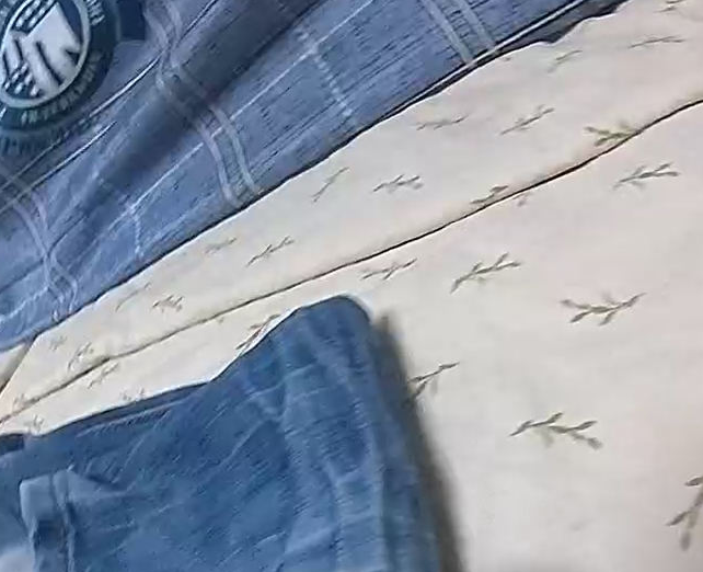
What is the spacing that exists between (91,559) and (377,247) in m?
0.183

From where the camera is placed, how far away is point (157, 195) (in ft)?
1.381

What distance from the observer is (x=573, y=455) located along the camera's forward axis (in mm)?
185

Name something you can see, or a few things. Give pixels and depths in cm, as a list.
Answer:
- round crest [47,48]: 39.8 cm

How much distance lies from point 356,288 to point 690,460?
0.549 feet

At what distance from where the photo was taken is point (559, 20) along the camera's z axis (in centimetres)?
34.2

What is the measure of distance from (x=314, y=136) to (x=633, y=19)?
7.49 inches

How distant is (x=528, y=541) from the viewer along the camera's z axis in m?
0.174

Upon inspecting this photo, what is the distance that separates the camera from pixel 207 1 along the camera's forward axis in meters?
0.372

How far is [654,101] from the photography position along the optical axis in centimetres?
25.6

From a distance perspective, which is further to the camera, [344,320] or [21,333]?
[21,333]

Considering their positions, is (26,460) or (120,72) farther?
(120,72)

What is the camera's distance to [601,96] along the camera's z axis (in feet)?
0.903

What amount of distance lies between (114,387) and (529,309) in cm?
23.1

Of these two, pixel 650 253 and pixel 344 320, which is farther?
pixel 344 320

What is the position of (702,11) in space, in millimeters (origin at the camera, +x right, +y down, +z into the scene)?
(169, -135, 270)

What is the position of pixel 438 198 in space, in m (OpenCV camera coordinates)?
(0.039, -0.039, 0.299)

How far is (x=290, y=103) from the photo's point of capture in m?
0.388
